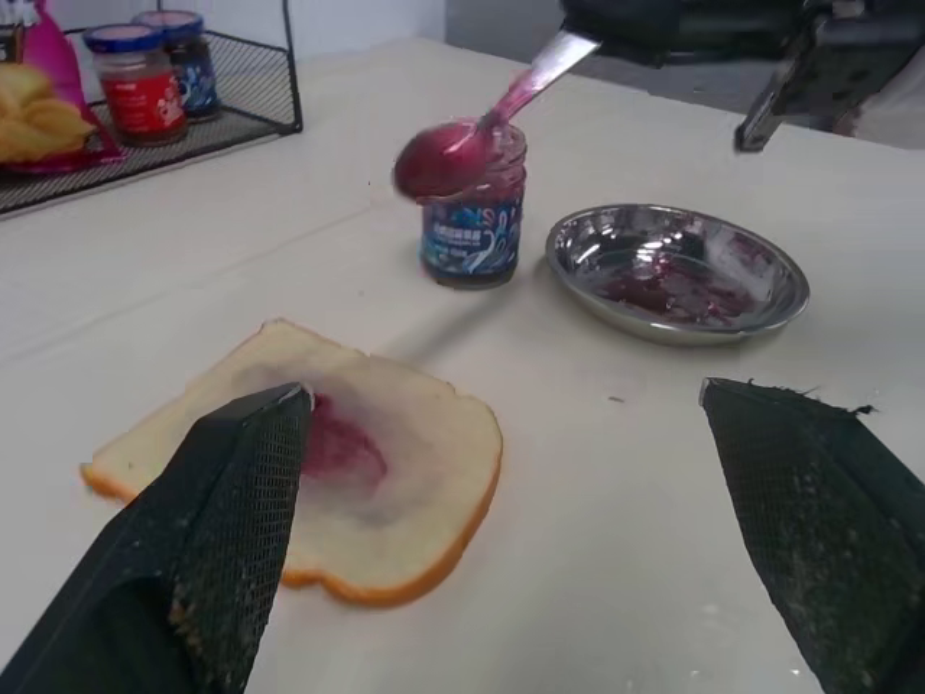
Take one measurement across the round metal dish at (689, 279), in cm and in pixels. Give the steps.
Real size ≈ 13.6 cm
Endpoints: (546, 251), (806, 303)
Size in pixels = sqrt((806 - 546)^2 + (303 - 251)^2) = 265 px
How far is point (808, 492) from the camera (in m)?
0.073
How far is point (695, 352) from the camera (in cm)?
29.2
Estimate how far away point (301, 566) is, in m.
0.179
